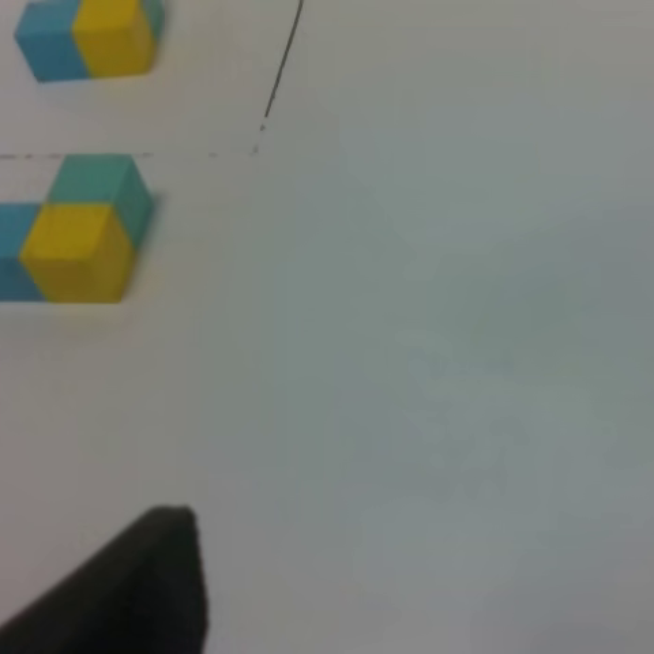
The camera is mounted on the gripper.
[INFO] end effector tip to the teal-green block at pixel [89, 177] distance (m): 0.406
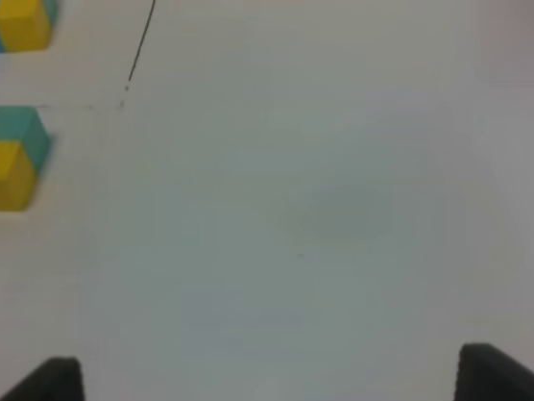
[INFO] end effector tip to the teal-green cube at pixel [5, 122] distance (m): 0.407
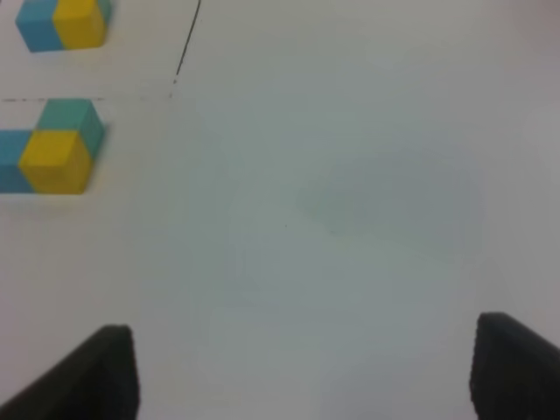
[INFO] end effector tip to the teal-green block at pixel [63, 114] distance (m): 0.406
